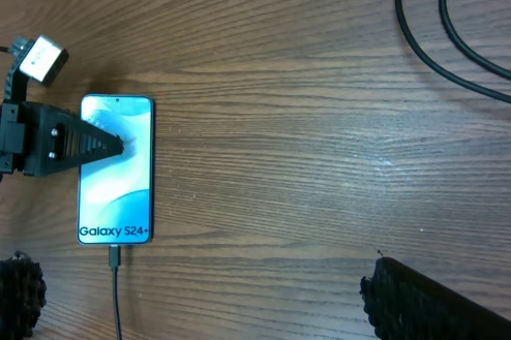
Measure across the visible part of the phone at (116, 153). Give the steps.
Actual size ≈ 15.8 cm
Endpoints: (114, 244), (118, 95)
Size in the image = √((118 - 114)² + (244 - 95)²) = 149 px
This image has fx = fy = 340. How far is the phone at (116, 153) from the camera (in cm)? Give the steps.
Distance from the camera = focal length · actual size / size in the image = 340 · 15.8 / 149 = 36.1 cm
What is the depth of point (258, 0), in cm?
32.5
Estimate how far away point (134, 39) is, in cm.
39.5
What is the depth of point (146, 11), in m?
0.391
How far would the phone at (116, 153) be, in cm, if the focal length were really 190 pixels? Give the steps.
Distance from the camera = focal length · actual size / size in the image = 190 · 15.8 / 149 = 20.1 cm
